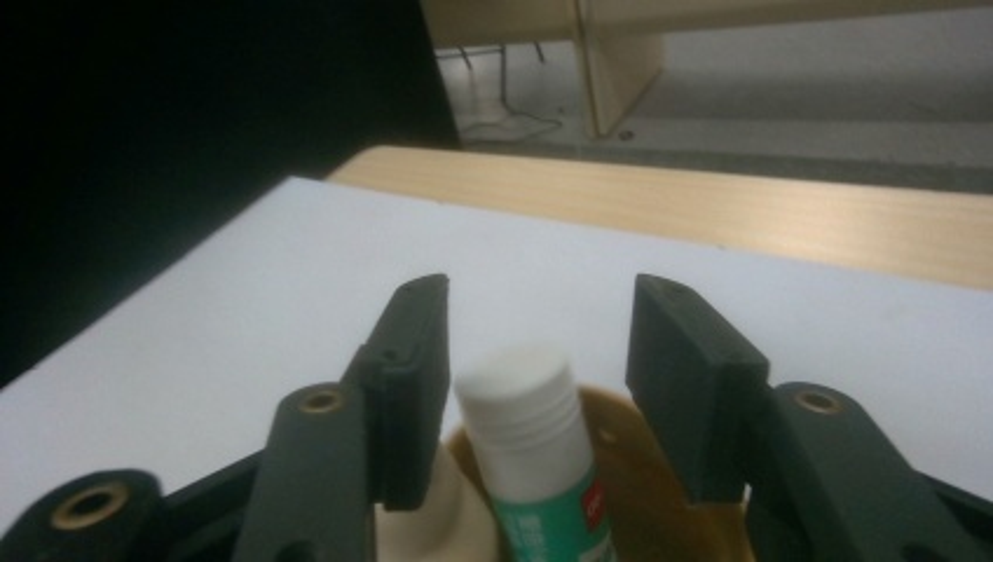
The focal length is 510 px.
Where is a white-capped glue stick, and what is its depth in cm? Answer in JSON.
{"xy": [516, 392], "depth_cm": 10.8}
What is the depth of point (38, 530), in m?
0.050
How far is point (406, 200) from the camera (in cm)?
39.8
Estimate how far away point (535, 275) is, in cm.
29.2
